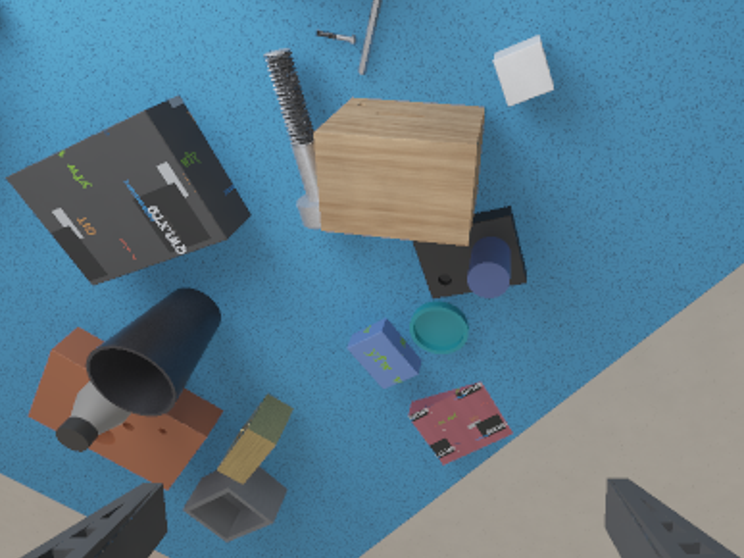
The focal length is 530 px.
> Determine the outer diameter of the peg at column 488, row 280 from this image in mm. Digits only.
31
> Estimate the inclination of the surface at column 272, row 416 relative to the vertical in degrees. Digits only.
0
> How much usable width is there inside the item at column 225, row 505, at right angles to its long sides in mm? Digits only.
60
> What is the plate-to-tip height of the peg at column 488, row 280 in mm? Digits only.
40
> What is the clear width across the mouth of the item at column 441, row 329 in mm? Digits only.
46
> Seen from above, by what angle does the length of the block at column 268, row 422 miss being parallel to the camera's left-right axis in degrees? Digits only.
59
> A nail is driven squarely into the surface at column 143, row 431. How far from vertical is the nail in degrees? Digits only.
1
